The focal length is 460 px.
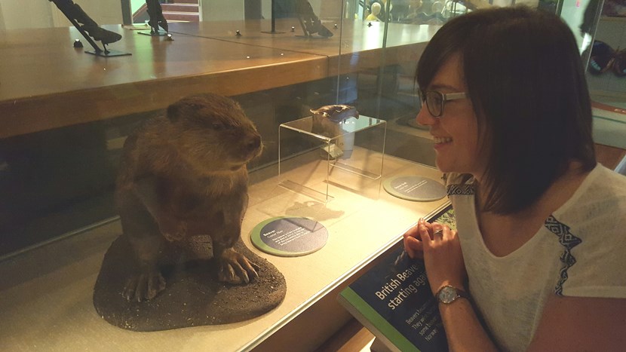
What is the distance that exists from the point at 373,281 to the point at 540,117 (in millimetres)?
517

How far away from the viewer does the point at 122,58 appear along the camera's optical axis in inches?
51.6

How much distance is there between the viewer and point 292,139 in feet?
6.06

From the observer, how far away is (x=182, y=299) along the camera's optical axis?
111 centimetres

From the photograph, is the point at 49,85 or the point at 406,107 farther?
the point at 406,107

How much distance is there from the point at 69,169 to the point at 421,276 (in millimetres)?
1098

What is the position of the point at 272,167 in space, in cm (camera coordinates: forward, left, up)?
(203, 18, 4)

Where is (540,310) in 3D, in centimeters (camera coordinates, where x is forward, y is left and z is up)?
(82, -41, -24)

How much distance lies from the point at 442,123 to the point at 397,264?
1.35 feet

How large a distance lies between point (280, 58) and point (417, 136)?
0.81 meters

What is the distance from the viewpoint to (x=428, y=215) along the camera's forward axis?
1.72 metres

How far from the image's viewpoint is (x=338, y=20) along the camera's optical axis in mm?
2209

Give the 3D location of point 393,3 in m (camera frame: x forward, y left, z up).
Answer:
(2.01, -0.35, 0.75)

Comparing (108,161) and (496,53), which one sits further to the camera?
(108,161)

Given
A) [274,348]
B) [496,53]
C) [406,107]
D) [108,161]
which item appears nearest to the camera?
[496,53]

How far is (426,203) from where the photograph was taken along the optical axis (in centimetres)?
183

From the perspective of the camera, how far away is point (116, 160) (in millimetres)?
1282

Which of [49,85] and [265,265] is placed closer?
[49,85]

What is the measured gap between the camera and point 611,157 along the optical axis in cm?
162

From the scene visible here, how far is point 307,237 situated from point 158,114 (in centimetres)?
67

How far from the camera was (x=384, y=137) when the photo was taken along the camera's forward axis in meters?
2.15

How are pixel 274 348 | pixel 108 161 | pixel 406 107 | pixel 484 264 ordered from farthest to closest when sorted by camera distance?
1. pixel 406 107
2. pixel 108 161
3. pixel 274 348
4. pixel 484 264

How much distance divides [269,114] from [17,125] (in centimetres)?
94
